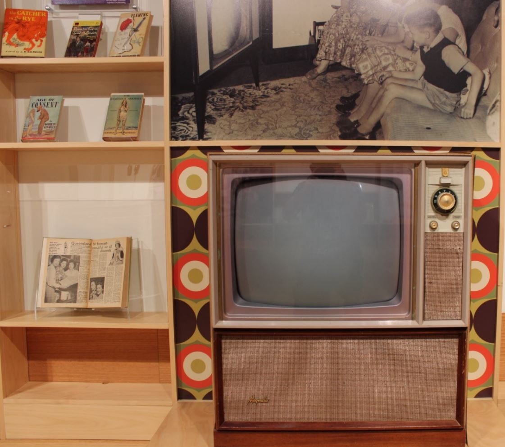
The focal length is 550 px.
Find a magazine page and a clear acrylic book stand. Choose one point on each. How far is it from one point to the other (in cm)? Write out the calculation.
Magazine page: at (64, 272), depth: about 212.0 cm
Clear acrylic book stand: at (107, 310), depth: about 219.4 cm
Offset in the image plane: about 21.9 cm
Depth offset = 219.4 - 212.0 = 7.4 cm
Distance = sqrt(offset in the image plane^2 + depth offset^2) = sqrt(21.9^2 + 7.4^2) = 23.1 cm
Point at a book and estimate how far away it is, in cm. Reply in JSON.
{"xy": [84, 273], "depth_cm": 212.1}
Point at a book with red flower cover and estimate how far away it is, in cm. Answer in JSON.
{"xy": [131, 34], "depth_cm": 206.7}
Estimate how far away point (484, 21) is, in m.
2.03
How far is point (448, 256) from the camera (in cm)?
168.8
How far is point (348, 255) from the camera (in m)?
1.71
